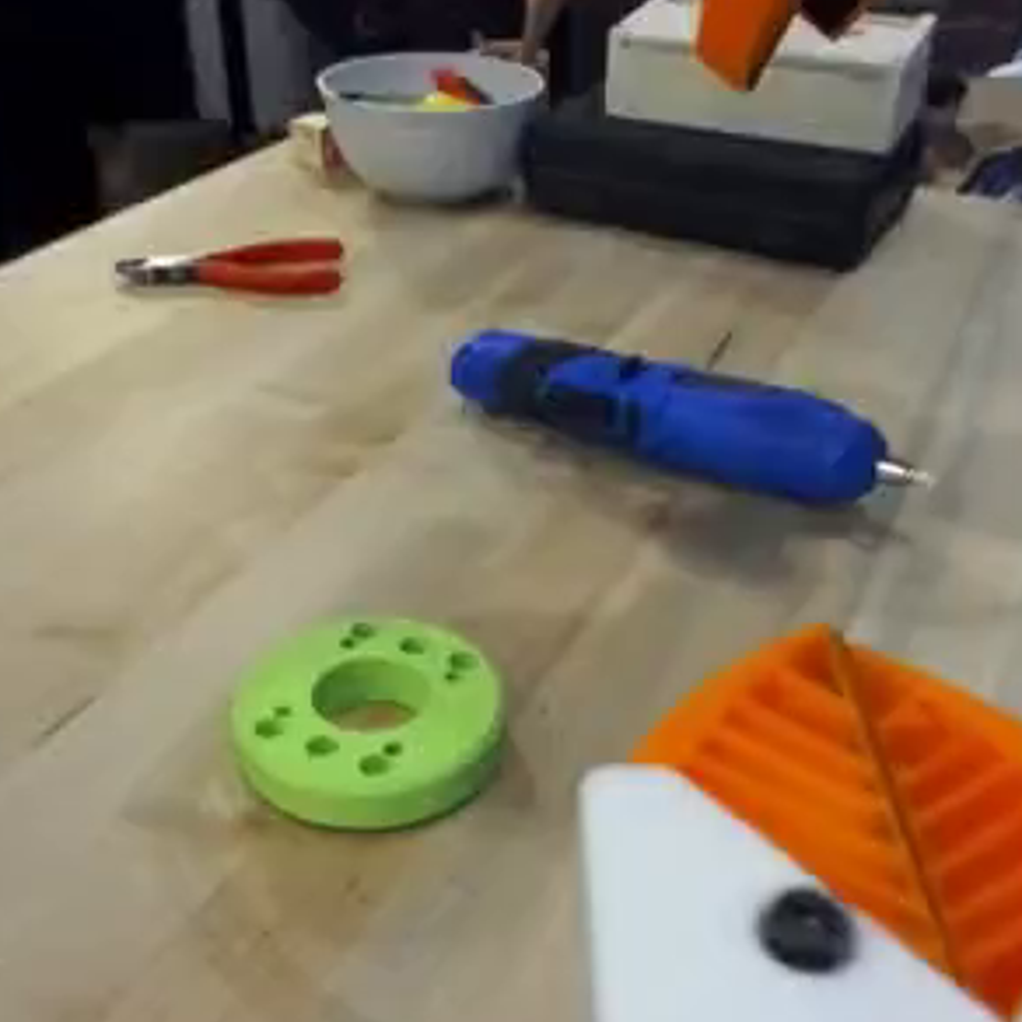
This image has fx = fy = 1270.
object width the bright green disc (mm): 85
the bright green disc depth (from camera) (mm): 432
